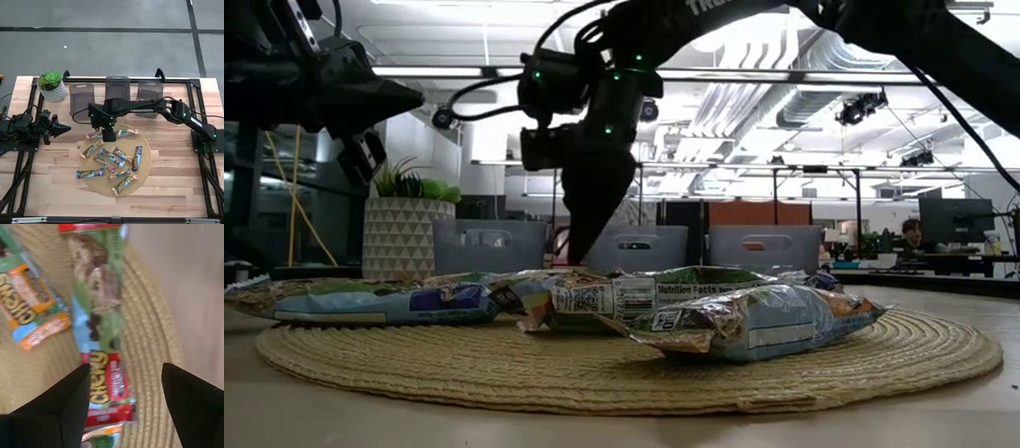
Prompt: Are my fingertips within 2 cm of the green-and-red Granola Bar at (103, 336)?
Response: nope

